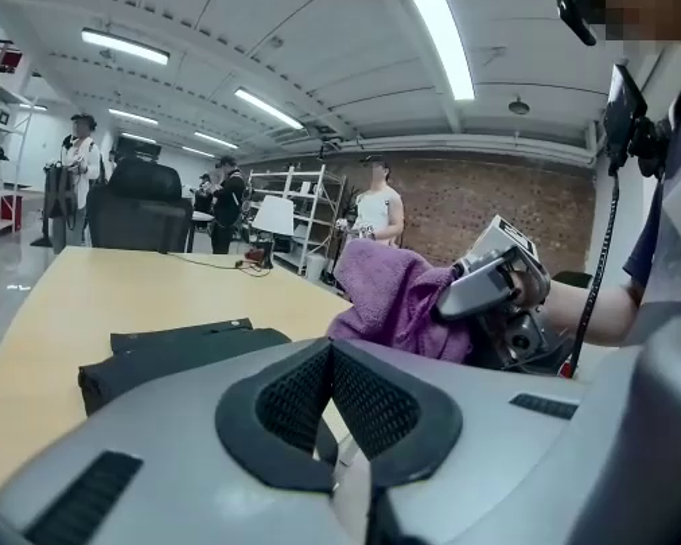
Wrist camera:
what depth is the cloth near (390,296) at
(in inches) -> 5.8
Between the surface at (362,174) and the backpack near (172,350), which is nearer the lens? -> backpack near (172,350)
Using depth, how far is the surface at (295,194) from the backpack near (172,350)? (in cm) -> 382.8
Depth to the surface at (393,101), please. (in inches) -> 85.2
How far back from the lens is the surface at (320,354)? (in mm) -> 102
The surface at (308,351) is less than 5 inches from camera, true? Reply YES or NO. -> YES.
